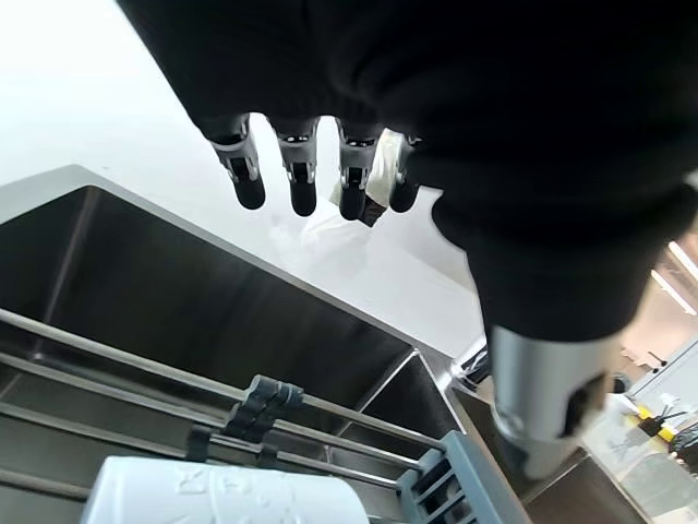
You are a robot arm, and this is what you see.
the point at (402, 349)–the point at (441, 423) distance (centimeters)	13.2
the point at (514, 395) camera depth (centimeters)	7.4
the point at (441, 423) camera distance (centimeters)	35.2
distant one of the point at (402, 349), the point at (274, 413)	point at (402, 349)
closer to camera (the point at (197, 38) vs the point at (190, 114))	point at (197, 38)
